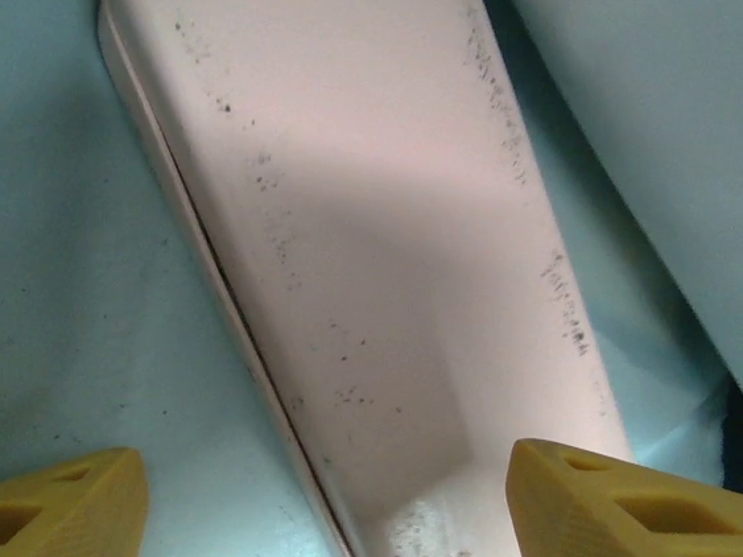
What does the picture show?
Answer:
A pale pink, flat case-like object with dark specks lies on a pale blue-grey surface, with two yellow gripper fingers at the bottom edge.
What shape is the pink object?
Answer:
It is a long, flat rectangle with rounded edges.
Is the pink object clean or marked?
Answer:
It is marked with dark specks and scuffs.
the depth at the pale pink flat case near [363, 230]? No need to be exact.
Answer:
around 9 cm
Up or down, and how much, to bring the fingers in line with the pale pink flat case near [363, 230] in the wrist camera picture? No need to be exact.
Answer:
up 4 cm
